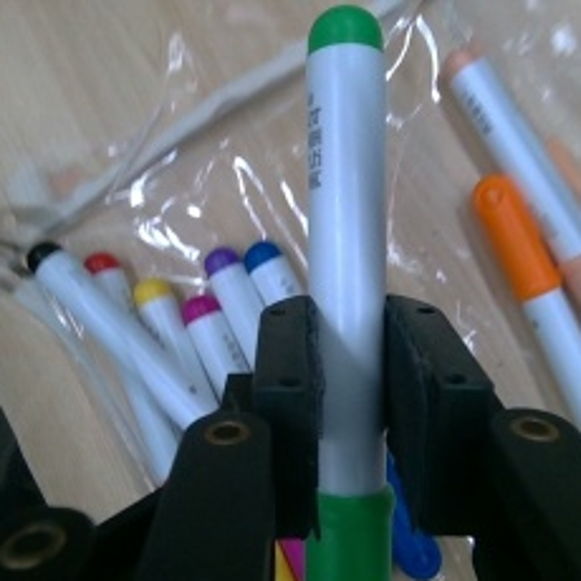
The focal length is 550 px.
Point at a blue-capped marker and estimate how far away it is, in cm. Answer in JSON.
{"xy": [269, 269], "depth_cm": 20.2}
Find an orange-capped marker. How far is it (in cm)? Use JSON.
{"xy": [498, 208], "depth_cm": 19.7}
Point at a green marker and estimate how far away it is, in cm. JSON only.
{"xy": [347, 567], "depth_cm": 10.2}
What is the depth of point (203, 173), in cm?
22.2
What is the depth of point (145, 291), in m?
0.207
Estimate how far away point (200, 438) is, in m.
0.071
